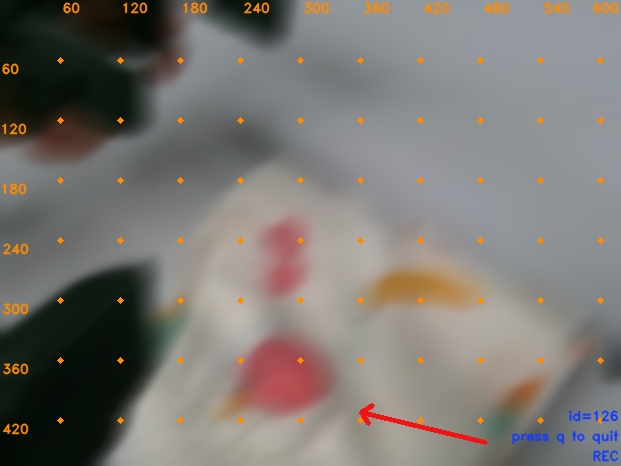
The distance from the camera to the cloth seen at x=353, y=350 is 18.1cm.
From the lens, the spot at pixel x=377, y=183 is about 23.5cm away.
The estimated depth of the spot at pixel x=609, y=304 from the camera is 16.4cm.
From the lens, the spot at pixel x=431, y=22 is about 28.7cm away.
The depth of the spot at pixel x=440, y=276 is 17.9cm.
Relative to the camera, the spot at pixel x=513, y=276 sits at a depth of 18.2cm.
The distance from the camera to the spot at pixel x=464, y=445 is 14.6cm.
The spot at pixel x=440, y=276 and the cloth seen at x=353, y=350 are 4.4cm apart.
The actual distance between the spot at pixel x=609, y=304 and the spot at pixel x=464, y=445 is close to 7.4cm.
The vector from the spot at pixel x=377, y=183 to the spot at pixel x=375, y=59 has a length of 9.7cm.
